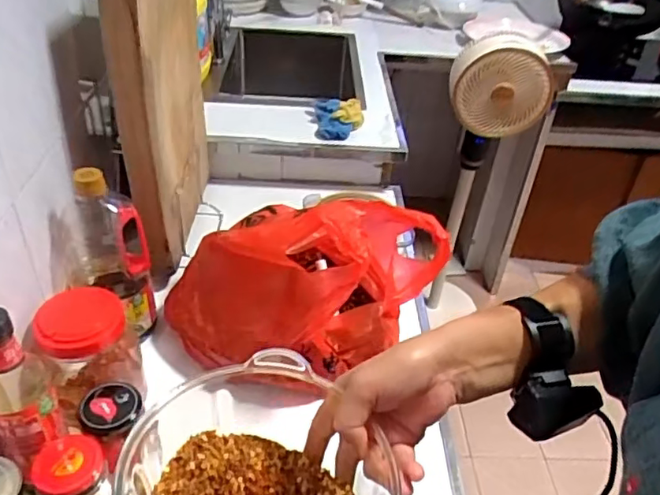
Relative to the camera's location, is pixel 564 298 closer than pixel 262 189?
Yes

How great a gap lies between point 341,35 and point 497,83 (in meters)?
0.686

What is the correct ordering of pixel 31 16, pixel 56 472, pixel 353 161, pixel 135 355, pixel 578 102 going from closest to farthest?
pixel 56 472
pixel 31 16
pixel 135 355
pixel 353 161
pixel 578 102

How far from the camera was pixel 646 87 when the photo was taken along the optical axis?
5.707ft

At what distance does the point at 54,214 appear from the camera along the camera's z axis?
73.7 centimetres

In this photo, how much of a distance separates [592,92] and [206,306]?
4.525ft

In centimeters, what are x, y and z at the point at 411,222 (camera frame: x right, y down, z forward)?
(11.8, -3.6, 85.1)

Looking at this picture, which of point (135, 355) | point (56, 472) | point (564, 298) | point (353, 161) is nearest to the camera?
point (564, 298)

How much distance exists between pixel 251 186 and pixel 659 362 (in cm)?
95.5

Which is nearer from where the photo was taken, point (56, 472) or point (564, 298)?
point (564, 298)

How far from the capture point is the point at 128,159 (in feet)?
2.628

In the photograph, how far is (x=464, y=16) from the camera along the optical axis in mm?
1779

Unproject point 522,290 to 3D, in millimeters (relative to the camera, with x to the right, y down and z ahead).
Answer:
(746, 167, 2260)

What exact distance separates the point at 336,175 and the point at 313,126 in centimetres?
13.6

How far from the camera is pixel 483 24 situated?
5.736ft

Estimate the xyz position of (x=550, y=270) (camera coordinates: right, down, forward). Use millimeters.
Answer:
(867, 91, 2288)

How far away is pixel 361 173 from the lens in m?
1.204

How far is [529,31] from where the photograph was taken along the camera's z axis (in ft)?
5.527

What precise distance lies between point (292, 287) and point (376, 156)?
545mm

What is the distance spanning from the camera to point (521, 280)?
2.243 meters

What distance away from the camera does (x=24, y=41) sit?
0.639m

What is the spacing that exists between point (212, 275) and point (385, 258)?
264 millimetres

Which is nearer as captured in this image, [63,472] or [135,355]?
[63,472]
